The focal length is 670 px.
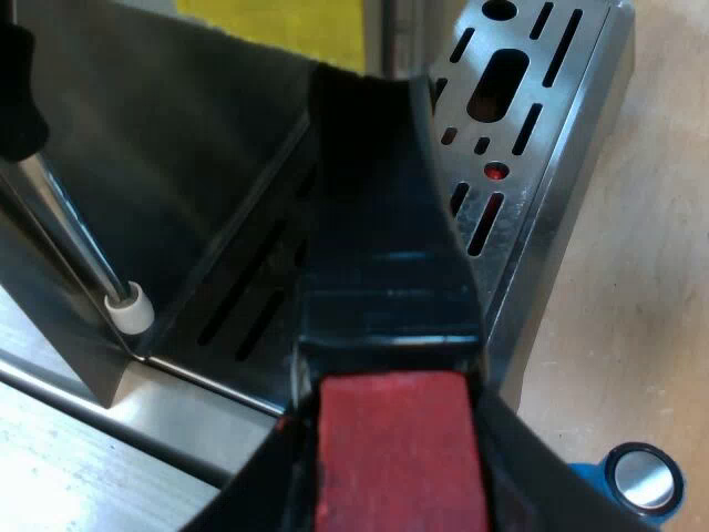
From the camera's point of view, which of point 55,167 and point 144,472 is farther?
point 144,472

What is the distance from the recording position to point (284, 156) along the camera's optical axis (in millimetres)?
305

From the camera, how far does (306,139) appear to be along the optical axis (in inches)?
12.33

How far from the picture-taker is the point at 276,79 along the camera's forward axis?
11.06 inches

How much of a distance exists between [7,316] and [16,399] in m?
0.03

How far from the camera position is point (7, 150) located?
0.15 meters

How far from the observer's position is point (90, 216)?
0.20 meters

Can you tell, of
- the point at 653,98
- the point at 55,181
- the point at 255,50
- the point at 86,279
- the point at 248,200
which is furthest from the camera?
the point at 653,98

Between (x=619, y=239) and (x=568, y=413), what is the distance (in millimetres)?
104

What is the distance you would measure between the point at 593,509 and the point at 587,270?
275mm

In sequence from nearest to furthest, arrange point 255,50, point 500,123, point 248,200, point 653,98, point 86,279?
1. point 86,279
2. point 255,50
3. point 248,200
4. point 500,123
5. point 653,98

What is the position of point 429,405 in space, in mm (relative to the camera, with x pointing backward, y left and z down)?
(-88, -9, 16)

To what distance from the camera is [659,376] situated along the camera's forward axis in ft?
0.99

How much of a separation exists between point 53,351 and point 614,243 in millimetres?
264

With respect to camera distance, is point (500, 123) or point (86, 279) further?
point (500, 123)

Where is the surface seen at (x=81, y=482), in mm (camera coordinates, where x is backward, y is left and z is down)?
(-227, 94, 67)

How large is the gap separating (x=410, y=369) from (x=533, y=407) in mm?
218

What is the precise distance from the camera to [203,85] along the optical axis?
23.1cm

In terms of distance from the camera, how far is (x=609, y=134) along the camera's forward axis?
0.36 m

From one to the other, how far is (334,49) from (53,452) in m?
0.21

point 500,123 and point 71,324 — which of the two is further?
point 500,123

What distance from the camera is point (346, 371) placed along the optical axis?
3.57 inches

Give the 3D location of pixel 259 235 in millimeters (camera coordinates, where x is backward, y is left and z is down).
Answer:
(-279, 43, -20)
